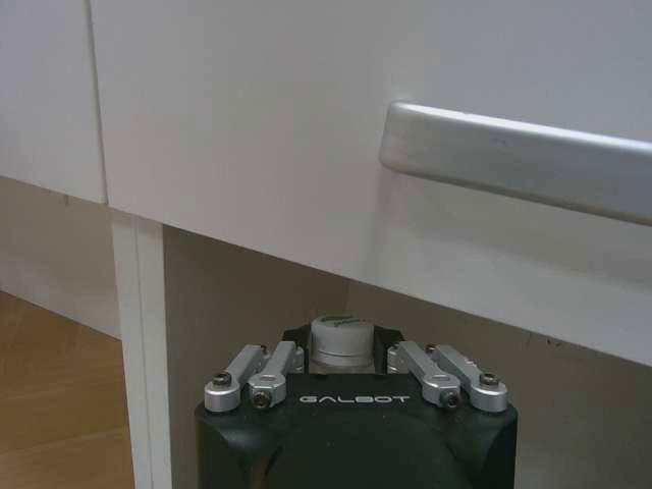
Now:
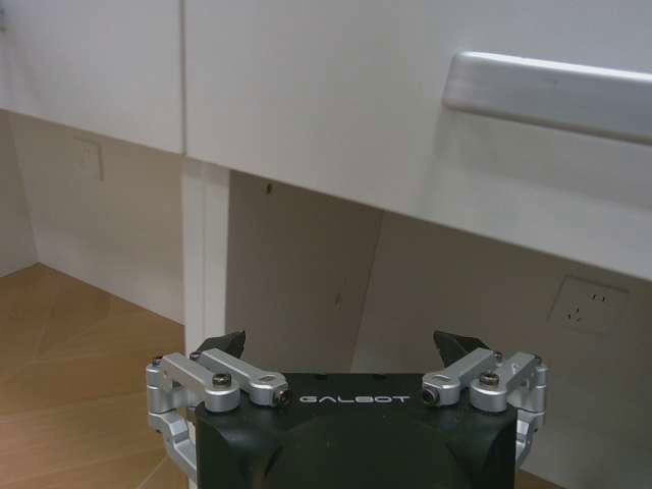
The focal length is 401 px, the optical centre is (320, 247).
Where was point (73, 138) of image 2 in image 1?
hidden
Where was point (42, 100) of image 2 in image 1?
out of view
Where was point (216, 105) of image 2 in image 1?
[135, 153]
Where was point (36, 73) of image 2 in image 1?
out of view
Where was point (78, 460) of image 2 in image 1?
out of view
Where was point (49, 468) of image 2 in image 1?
out of view
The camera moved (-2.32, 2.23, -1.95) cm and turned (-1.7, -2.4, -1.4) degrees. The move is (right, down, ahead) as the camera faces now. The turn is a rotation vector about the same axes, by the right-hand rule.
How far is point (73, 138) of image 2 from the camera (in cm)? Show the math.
In image 1: hidden, so can't triangulate
Depth ≈ 93.3 cm
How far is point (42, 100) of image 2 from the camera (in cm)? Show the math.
In image 1: out of view, so can't triangulate
Depth ≈ 26.0 cm
